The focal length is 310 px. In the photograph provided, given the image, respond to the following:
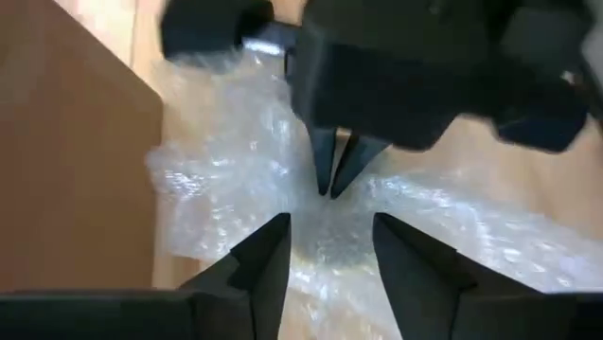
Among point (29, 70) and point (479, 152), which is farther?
point (479, 152)

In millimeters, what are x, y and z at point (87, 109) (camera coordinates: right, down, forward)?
(-173, -49, 247)

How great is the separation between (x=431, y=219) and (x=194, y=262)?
0.751ft

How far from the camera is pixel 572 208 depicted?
0.27m

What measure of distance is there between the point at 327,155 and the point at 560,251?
226mm

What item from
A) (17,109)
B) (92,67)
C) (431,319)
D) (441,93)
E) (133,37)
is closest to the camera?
(431,319)

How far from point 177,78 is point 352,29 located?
355mm

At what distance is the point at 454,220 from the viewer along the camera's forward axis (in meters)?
0.27

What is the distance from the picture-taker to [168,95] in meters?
0.38

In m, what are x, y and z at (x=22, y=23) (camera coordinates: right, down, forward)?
(-0.181, -0.095, 0.199)

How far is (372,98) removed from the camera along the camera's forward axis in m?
0.10

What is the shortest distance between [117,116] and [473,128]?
0.34 metres

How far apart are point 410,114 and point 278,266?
0.209 ft

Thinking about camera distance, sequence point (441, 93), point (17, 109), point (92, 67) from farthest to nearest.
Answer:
1. point (92, 67)
2. point (17, 109)
3. point (441, 93)

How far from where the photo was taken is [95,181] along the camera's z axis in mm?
246

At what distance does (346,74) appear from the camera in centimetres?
9.2

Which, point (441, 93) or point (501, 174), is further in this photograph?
point (501, 174)

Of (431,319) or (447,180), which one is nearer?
(431,319)

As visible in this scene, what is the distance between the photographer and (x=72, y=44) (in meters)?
0.24

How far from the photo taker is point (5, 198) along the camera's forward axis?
177 millimetres

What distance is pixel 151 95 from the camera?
34.9 centimetres

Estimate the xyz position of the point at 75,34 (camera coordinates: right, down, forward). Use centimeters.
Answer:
(-17.9, -10.7, 24.3)
